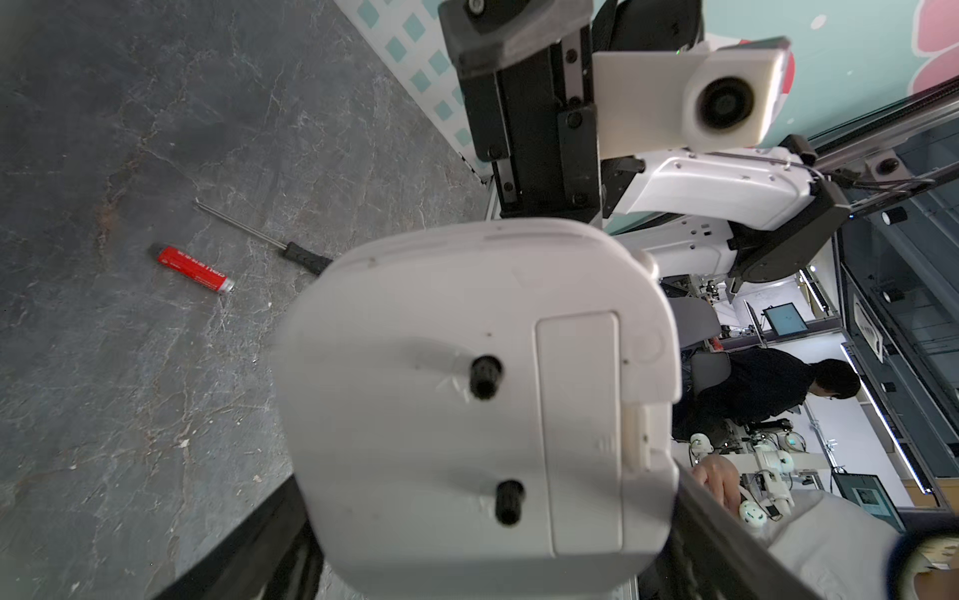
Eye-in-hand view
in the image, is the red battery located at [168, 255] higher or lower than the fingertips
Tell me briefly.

In the image, the red battery located at [168, 255] appears higher than the fingertips.

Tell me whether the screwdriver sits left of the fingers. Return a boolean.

true

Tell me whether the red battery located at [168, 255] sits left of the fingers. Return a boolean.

true

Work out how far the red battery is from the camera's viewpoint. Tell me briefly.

Maybe 24.3 centimetres.

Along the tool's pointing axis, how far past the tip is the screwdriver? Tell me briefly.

23.6 centimetres along the approach axis.

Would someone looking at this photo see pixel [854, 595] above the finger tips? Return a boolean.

False.

